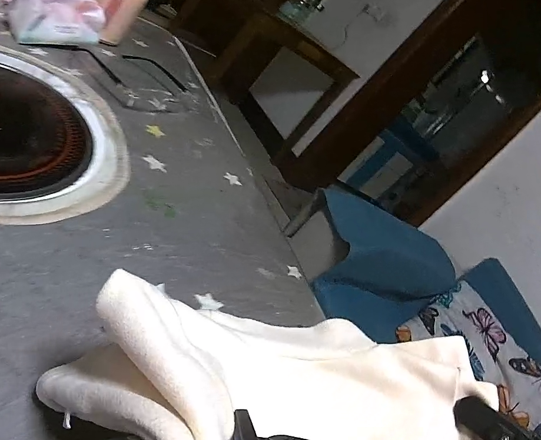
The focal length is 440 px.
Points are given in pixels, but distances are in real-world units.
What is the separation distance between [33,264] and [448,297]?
1.506 meters

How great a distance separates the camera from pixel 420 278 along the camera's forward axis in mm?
1418

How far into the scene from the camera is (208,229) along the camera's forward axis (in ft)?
1.346

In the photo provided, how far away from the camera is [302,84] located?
275.3 centimetres

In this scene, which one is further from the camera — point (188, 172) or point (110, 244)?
point (188, 172)

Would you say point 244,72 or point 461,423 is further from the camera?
point 244,72

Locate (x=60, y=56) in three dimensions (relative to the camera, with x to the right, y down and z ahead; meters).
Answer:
(-0.256, -0.224, 0.492)

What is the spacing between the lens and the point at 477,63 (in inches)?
130.92

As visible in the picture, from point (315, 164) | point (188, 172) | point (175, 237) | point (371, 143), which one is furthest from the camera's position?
point (371, 143)

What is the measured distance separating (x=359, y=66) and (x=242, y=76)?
106.7 cm

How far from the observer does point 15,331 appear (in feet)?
0.675

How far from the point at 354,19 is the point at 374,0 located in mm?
184

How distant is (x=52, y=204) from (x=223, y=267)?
156 millimetres

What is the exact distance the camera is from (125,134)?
0.444 m

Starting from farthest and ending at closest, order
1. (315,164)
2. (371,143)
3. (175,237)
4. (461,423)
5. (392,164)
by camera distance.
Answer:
(392,164), (371,143), (315,164), (175,237), (461,423)

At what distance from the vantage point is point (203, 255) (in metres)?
0.373

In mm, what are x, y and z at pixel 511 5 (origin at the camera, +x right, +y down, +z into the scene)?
(1450, -1349, 2093)

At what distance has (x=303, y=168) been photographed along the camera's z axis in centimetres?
261.2

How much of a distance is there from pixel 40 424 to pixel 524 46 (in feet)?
11.766

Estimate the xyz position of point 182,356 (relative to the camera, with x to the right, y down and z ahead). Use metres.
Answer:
(-0.028, 0.044, 0.134)

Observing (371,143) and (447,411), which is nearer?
(447,411)

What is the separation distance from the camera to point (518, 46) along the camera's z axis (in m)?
2.798

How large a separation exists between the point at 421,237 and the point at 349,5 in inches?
71.97
